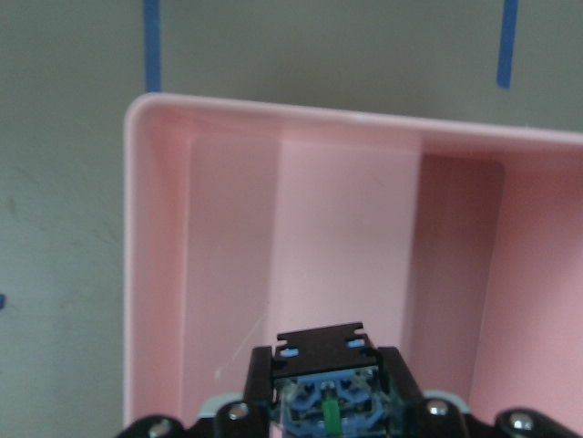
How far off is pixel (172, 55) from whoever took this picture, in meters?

approximately 0.267 m

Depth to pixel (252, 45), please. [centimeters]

approximately 27.0 cm

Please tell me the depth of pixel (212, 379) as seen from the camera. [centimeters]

approximately 29.7 cm

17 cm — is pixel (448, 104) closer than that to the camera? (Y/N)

N

